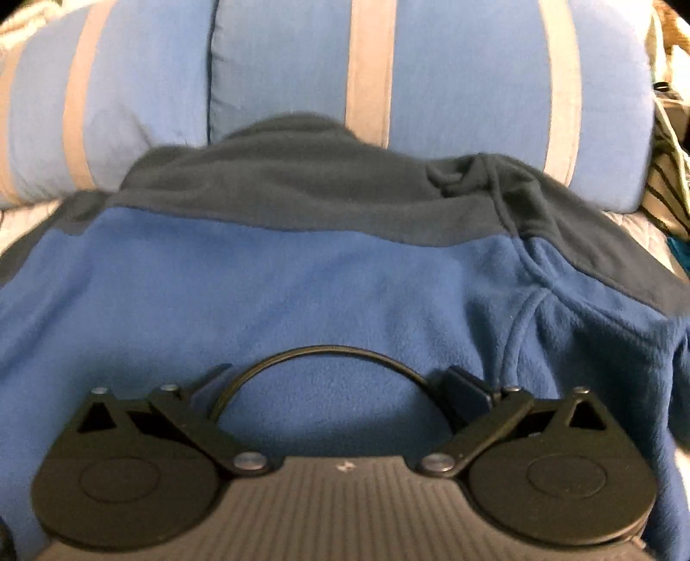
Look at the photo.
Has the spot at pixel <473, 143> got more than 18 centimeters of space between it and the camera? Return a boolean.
True

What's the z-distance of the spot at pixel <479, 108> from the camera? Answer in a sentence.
Its depth is about 26.0 centimeters.

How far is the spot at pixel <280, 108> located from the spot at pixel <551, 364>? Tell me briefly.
Roughly 30.7 centimeters.

